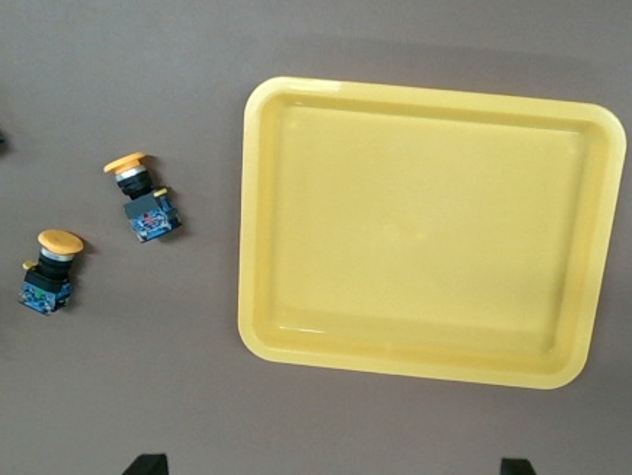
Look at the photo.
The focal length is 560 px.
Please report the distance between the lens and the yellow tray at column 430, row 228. 52.7 centimeters
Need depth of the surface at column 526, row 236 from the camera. 51.3 centimeters
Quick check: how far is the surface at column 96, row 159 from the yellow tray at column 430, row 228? 32.8 centimeters
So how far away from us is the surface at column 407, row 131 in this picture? 51.4 centimeters
